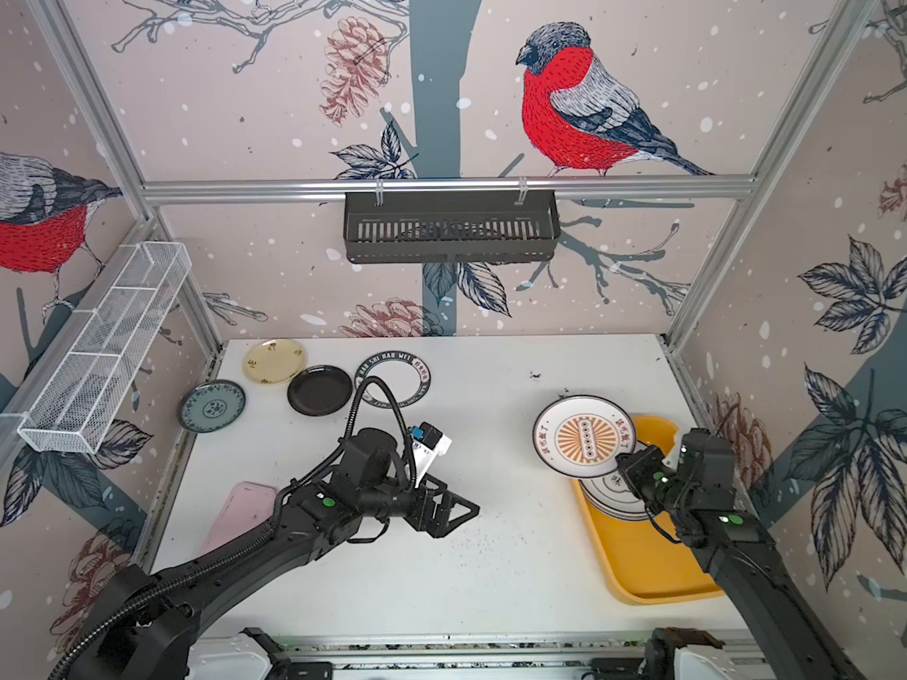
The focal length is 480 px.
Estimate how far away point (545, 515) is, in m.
0.935
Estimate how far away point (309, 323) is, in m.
1.226
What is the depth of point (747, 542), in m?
0.557
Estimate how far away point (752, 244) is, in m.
1.012
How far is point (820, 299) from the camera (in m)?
0.795
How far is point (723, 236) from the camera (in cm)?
102.7
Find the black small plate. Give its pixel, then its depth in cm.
(321, 390), 110.1 cm
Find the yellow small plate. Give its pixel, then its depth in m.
(284, 360), 1.185 m
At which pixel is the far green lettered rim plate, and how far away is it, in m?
(420, 368), 1.159 m
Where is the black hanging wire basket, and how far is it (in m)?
(522, 226), 0.950 m
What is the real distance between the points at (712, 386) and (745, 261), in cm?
28.4
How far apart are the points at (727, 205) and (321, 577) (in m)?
1.088
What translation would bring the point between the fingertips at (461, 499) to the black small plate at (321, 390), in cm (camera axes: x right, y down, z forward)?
-29.0, -17.0, 33.2
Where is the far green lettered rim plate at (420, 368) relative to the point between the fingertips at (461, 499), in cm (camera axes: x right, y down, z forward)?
-6.4, -22.1, 38.9
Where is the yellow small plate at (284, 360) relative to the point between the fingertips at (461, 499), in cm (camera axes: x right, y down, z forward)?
-40.0, -24.2, 41.6
